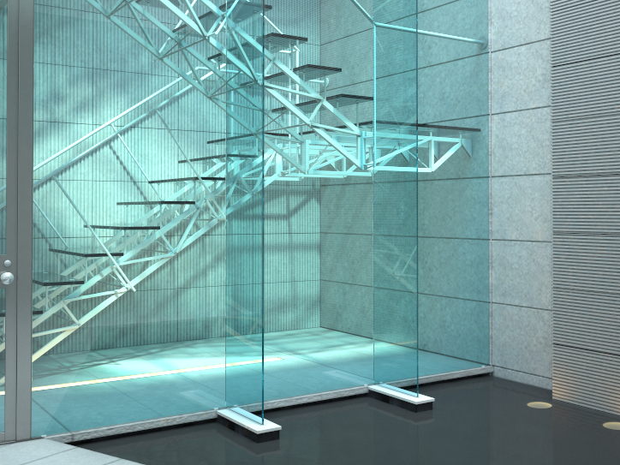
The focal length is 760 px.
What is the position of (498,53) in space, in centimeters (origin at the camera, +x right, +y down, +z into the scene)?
(121, -114, 478)

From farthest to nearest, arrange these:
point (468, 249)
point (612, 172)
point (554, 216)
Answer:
point (468, 249) > point (554, 216) > point (612, 172)

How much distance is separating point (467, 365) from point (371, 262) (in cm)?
102

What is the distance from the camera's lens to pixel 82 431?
3.48m

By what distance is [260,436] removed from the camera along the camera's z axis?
3.49 meters

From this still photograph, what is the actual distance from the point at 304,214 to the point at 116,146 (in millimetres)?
1087

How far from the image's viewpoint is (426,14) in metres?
4.55

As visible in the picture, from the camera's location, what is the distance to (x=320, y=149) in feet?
13.6

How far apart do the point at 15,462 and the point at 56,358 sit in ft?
1.64

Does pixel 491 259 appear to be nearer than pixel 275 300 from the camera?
No

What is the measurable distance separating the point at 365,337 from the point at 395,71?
4.95ft

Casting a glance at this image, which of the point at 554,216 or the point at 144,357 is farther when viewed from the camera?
the point at 554,216

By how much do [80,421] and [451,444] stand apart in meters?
1.68

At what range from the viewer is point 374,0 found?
4.31m

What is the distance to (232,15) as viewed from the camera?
376 cm

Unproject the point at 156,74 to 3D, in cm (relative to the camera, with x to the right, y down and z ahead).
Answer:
(-74, -76, 363)

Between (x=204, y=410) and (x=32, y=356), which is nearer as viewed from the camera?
(x=32, y=356)

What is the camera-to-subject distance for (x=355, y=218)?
14.1 feet

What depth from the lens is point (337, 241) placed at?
4227mm

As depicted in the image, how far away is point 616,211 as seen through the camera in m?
3.90

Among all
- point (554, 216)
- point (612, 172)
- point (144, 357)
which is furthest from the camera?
point (554, 216)

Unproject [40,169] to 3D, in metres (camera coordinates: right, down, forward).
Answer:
(-1.19, -0.28, 3.35)

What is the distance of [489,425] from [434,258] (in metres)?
1.17
